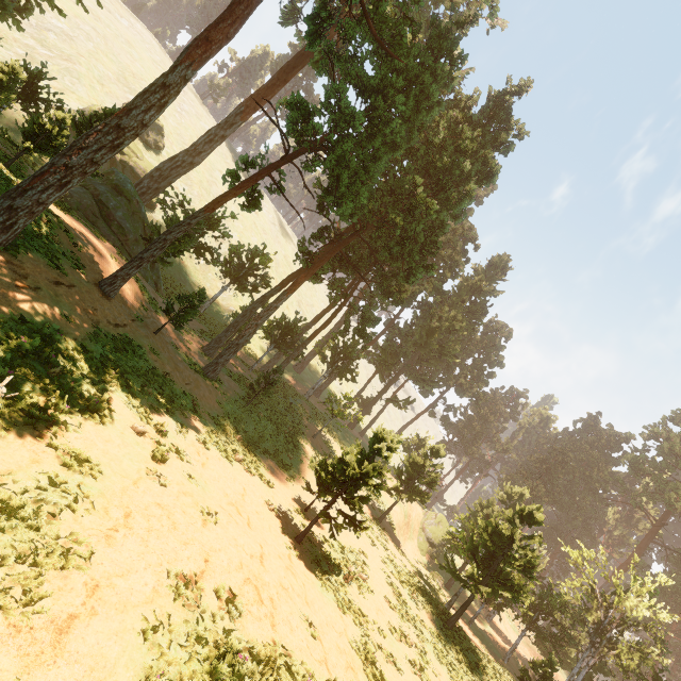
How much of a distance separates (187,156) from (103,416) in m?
25.9

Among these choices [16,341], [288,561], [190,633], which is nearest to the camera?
[190,633]

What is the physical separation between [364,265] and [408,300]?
12.5 meters

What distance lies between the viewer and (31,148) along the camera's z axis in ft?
49.2

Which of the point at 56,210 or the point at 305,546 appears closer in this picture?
the point at 305,546

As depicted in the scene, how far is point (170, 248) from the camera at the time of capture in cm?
2362

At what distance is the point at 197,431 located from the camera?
610 inches

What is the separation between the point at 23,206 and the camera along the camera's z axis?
11.0m

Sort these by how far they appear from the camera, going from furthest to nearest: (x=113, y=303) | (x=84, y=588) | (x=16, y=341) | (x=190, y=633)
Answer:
(x=113, y=303), (x=16, y=341), (x=190, y=633), (x=84, y=588)

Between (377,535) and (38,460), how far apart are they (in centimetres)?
2325

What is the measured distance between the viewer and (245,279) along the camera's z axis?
37.1 m

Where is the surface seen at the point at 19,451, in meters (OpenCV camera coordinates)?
(-6.36, 2.20, 6.75)

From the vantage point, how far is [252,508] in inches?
539

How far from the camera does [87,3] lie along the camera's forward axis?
51656 mm

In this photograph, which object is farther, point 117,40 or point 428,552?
point 117,40

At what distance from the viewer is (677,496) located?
167 feet

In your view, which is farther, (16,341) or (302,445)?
(302,445)

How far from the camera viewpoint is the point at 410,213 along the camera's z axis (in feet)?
71.9

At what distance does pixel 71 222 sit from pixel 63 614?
61.6 ft

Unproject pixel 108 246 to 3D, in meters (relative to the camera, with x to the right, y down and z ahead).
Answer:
(-14.57, -5.90, 21.34)

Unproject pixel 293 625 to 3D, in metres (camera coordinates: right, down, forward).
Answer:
(-1.20, 7.23, 8.65)

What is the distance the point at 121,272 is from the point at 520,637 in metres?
41.2

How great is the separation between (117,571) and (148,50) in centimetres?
8854
